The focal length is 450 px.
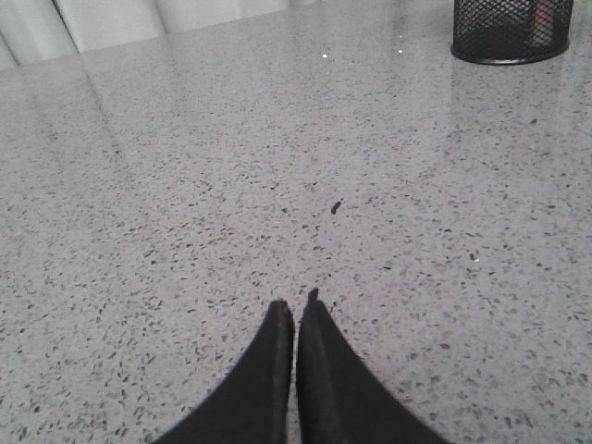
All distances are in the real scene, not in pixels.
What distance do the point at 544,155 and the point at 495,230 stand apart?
6.4 cm

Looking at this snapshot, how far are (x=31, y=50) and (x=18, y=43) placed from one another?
0.015 m

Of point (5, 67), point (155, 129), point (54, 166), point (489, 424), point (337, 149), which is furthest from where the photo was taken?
point (5, 67)

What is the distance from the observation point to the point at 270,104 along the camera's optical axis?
33.7 centimetres

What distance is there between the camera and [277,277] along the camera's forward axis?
190mm

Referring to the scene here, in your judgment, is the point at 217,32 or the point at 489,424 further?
the point at 217,32

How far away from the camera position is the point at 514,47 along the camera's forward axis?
0.313 meters

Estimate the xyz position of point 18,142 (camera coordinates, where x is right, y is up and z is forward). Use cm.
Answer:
(-21.6, 4.7, 35.8)

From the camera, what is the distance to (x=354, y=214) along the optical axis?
8.49 inches

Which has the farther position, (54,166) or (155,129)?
(155,129)

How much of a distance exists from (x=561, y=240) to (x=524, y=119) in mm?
102

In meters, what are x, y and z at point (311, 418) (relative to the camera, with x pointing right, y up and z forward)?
(0.003, -0.039, 0.084)

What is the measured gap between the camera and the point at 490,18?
315 millimetres

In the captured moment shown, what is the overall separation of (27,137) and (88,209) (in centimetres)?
15.1

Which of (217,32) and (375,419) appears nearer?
(375,419)

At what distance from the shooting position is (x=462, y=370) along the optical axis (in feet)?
0.474

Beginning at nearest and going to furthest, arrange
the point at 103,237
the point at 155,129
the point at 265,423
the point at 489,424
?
the point at 265,423, the point at 489,424, the point at 103,237, the point at 155,129

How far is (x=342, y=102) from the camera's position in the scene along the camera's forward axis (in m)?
0.319

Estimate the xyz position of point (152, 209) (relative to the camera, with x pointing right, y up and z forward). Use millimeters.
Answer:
(-79, -3, 249)

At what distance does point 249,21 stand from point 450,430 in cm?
50.4

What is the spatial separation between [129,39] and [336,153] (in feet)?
1.304

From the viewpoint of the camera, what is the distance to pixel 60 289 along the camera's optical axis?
208 millimetres

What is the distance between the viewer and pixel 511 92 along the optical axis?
0.286 metres
